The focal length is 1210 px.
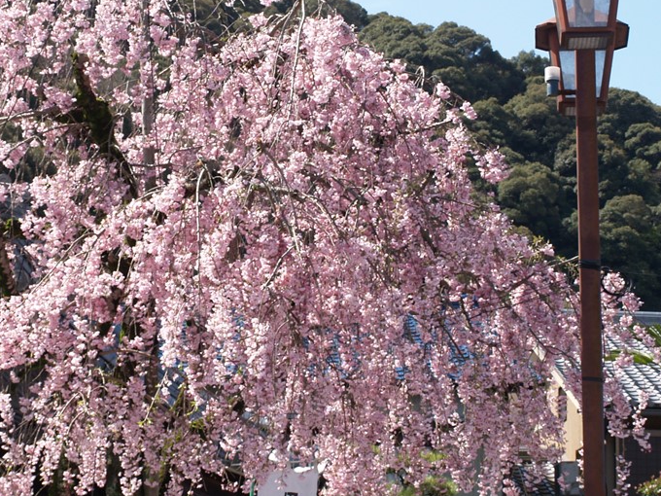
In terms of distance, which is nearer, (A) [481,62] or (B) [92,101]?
(B) [92,101]

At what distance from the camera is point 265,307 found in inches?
278

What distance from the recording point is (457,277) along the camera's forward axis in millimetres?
8261

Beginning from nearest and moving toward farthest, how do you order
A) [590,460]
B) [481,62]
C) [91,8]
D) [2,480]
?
[590,460] < [2,480] < [91,8] < [481,62]

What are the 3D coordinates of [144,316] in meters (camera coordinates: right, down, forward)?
(-1.18, 0.43, 7.64)

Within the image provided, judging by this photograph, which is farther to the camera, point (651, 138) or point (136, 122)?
point (651, 138)

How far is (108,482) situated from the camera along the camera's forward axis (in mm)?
8601

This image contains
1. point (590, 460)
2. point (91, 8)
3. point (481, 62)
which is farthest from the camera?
point (481, 62)

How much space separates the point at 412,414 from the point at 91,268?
2512 mm

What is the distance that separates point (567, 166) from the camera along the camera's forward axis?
37.5 m

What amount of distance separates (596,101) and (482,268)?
1624mm

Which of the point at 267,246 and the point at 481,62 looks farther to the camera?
the point at 481,62

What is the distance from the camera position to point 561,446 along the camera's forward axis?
919cm

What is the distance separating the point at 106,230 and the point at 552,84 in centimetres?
282

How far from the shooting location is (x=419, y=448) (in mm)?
8546

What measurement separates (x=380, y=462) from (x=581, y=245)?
2.46 metres

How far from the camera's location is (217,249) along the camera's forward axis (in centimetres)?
710

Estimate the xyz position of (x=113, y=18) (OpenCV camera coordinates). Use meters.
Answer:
(-1.46, -1.53, 8.12)

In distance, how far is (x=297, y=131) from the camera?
802 centimetres

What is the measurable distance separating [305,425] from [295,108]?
6.80 feet

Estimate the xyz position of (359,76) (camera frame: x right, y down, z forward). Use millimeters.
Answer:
(186, -1118, 7944)

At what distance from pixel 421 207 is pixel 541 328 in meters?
1.43

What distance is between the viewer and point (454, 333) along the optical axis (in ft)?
27.8
